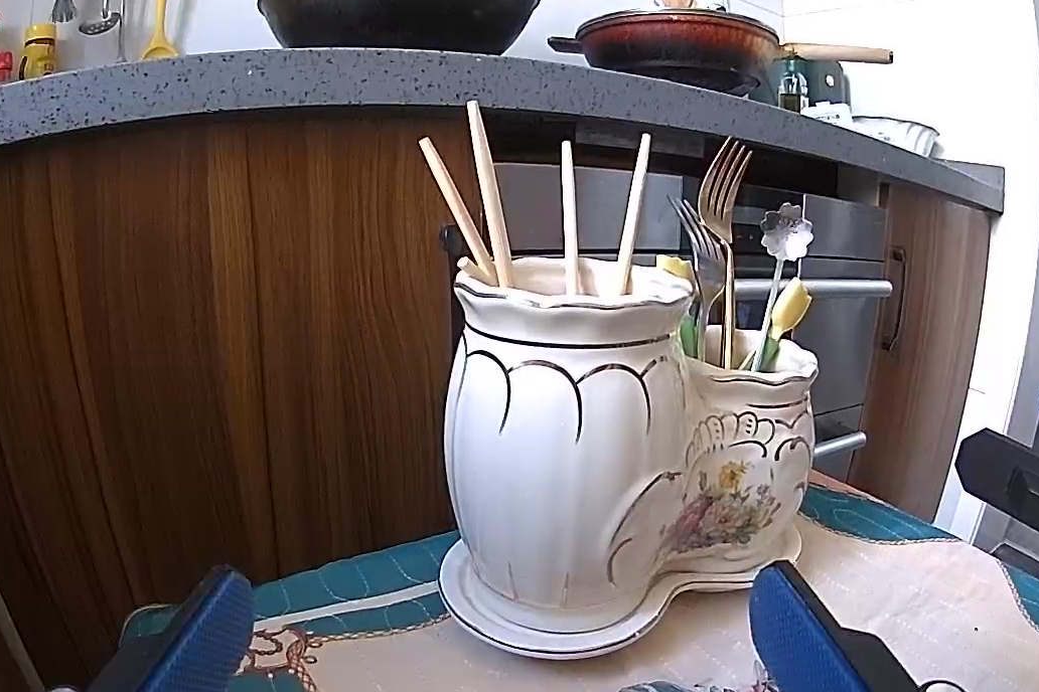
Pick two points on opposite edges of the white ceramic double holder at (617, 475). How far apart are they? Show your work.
Real size ≈ 15.0 cm
Edge pixels: (616, 648), (638, 267)
Apparent size = sqrt((638 - 616)^2 + (648 - 267)^2) = 382 px
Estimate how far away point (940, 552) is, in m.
0.291
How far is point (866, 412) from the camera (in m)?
0.801
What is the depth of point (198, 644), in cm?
8.5
